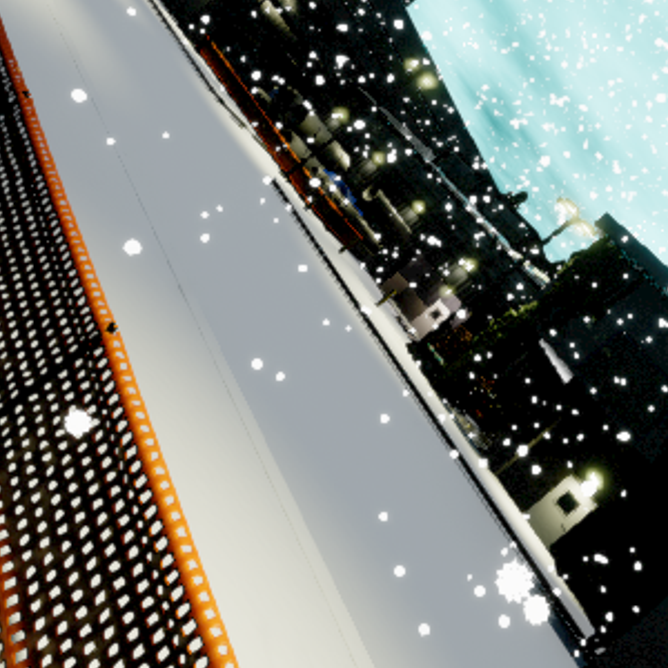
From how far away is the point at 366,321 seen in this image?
28280mm

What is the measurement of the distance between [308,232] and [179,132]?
418 inches

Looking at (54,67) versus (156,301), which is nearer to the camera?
(156,301)

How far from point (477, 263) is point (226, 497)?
3733 cm

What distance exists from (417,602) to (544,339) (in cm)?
1960

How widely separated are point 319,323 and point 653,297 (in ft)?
51.4

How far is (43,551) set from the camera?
4469 mm

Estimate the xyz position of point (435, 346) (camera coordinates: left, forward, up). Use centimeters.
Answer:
(-486, 3325, -41)

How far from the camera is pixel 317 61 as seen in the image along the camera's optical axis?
178 ft

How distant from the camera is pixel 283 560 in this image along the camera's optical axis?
305 inches

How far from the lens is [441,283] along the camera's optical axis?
151 ft

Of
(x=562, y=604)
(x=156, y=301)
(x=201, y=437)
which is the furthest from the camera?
(x=562, y=604)

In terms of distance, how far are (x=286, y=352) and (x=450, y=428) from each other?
1344 centimetres

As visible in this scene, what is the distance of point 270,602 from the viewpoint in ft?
22.8

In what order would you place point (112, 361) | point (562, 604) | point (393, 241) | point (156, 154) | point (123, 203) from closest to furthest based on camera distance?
1. point (112, 361)
2. point (123, 203)
3. point (156, 154)
4. point (562, 604)
5. point (393, 241)

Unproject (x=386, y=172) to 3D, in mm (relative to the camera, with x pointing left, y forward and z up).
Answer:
(-3824, 49473, 11583)

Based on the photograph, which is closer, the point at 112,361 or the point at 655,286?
the point at 112,361

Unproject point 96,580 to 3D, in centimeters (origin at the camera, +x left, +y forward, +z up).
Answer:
(144, 523, -151)

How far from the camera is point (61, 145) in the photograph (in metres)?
10.6

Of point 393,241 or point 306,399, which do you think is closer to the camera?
point 306,399

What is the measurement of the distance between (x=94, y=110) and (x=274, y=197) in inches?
718

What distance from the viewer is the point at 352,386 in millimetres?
18093

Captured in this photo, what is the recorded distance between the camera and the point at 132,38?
88.2 feet
